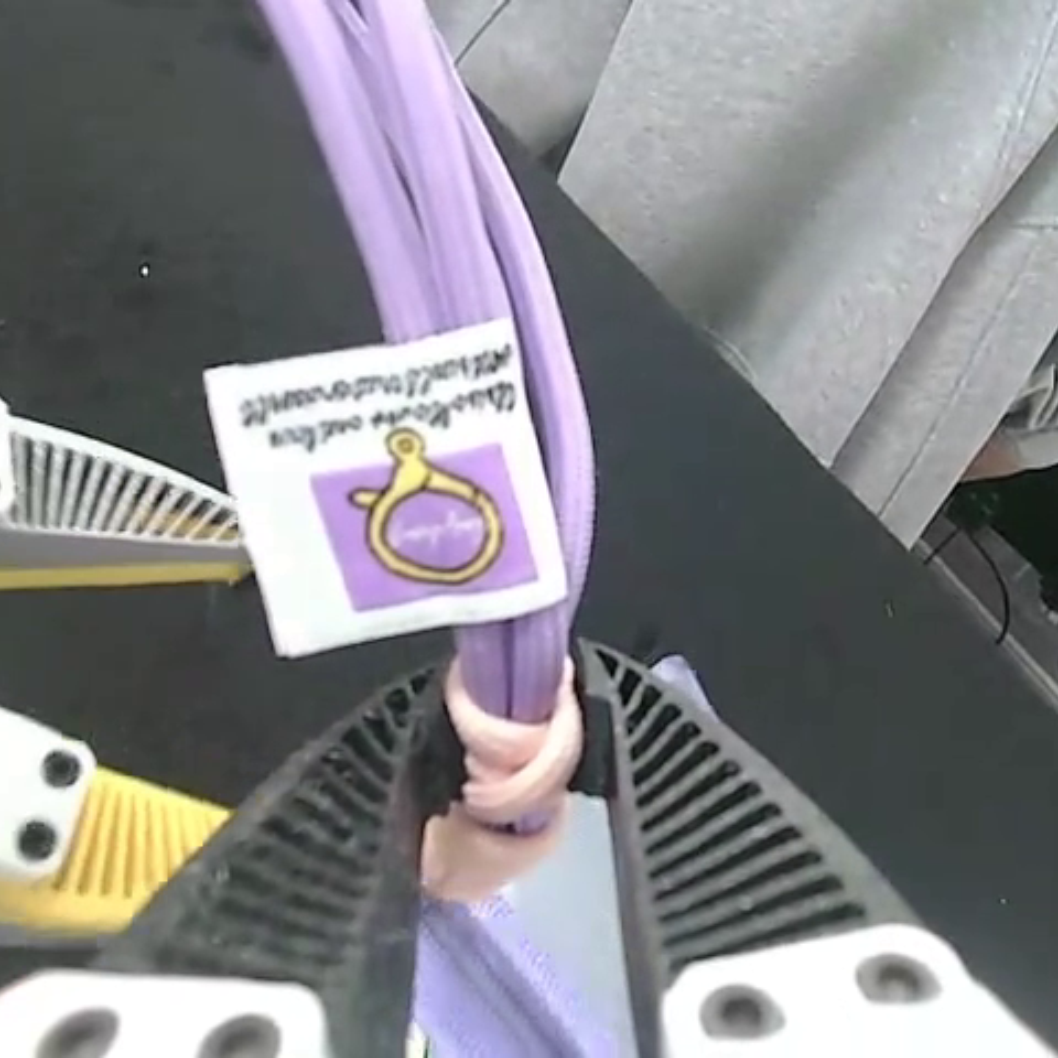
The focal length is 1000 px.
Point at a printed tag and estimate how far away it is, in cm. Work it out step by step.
Location: (382, 468)
Edge pixels: (239, 515), (541, 461)
Size in pixels = sqrt((541 - 239)^2 + (515 - 461)^2) = 307 px
Physical size ≈ 3.0 cm
Depth = focal length * physical size / size in pixels = 1000 * 3.0 / 307 = 9.8 cm
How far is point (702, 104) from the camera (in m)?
0.663
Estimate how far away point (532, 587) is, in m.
0.104
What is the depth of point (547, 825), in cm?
13.3
